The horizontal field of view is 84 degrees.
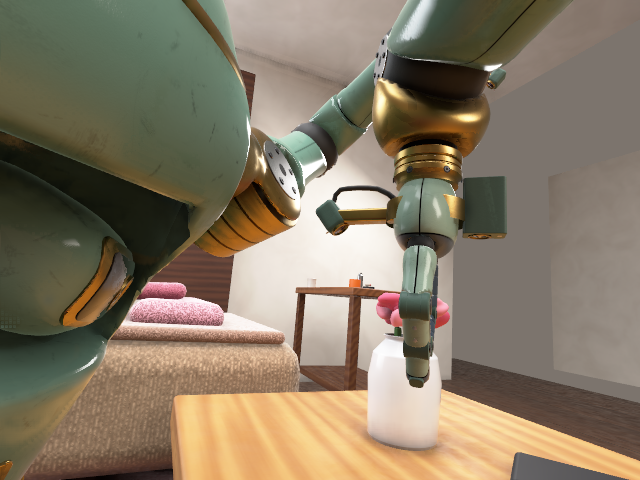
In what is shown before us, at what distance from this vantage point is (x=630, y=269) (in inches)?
172.30

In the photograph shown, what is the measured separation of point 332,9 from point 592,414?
3.66 meters

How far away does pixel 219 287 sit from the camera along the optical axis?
2.57 m

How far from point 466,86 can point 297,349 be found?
2564 mm

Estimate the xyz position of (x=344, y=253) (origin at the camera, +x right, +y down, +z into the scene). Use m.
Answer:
(0.231, 0.127, 3.368)

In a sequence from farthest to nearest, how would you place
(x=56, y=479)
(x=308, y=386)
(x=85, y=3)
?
(x=308, y=386) > (x=56, y=479) > (x=85, y=3)

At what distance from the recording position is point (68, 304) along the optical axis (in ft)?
0.55

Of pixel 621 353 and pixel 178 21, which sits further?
pixel 621 353

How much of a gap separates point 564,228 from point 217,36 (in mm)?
6159

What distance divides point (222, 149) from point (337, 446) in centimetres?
50.5

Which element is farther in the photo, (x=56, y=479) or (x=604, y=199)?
(x=604, y=199)

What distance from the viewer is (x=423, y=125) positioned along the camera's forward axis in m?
0.18

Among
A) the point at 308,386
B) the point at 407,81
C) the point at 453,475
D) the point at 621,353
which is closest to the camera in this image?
the point at 407,81

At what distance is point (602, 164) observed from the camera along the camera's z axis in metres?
4.83

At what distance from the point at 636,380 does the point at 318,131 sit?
5.49 metres

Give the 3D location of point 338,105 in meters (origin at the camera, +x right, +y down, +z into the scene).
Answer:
(0.027, -0.199, 0.528)

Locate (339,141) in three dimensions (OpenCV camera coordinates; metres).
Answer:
(0.029, -0.148, 0.539)

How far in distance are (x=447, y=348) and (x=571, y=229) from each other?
2.93 metres

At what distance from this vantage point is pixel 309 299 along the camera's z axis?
317.1 centimetres

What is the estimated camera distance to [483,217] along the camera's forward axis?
185 mm

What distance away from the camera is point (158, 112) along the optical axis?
0.490 ft

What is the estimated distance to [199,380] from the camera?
0.83 meters

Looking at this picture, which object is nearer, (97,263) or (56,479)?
(97,263)
